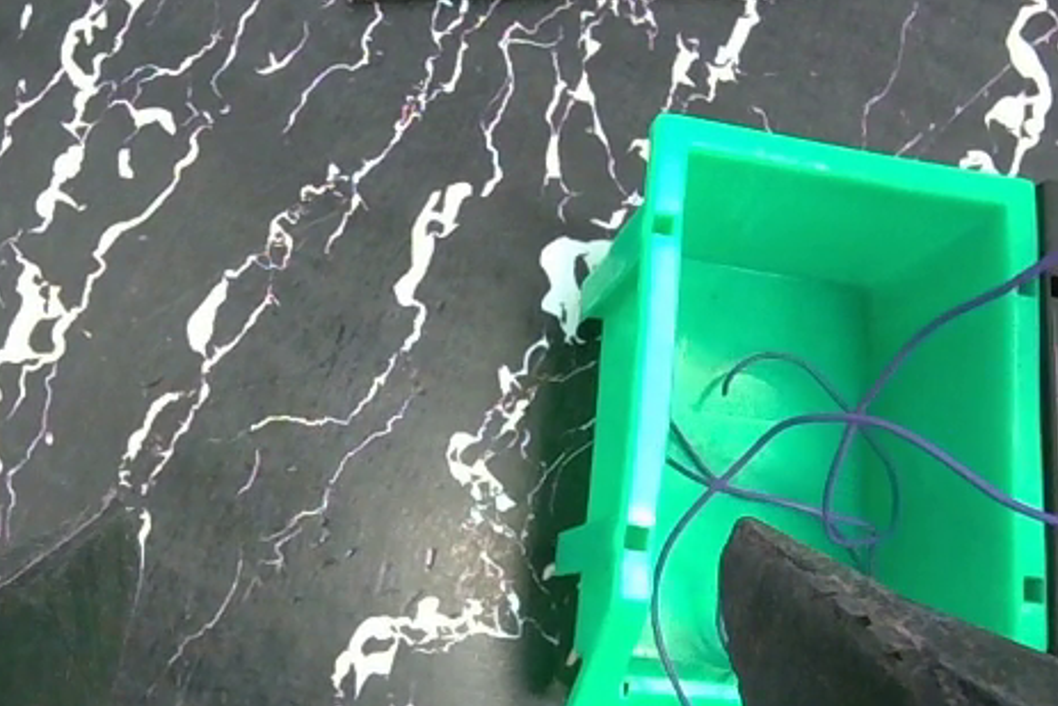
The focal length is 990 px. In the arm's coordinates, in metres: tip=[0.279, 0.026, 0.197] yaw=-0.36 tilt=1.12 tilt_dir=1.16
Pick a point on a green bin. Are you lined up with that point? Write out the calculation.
Green bin: pixel (800, 247)
Where the gripper would land if lowered vertically: (364, 592)
Gap right in the picture ≈ 0.145 m
Gap up in the picture ≈ 0.117 m
Picture right, in the arm's axes = (cos(yaw), sin(yaw)) = (cos(-0.36), sin(-0.36)) = (0.936, -0.352)
Picture up, in the arm's axes = (-sin(yaw), cos(yaw)) = (0.352, 0.936)
Move = gap right · picture right + gap up · picture up = 0.145 · (0.936, -0.352) + 0.117 · (0.352, 0.936) = (0.177, 0.058) m
New position = tip + move = (0.279, 0.026) + (0.177, 0.058) = (0.456, 0.084) m
Distance to move = √(0.177² + 0.058²) = 0.186 m
Lined up (within 0.02 m)? 0.186 ≥ 0.02, so no
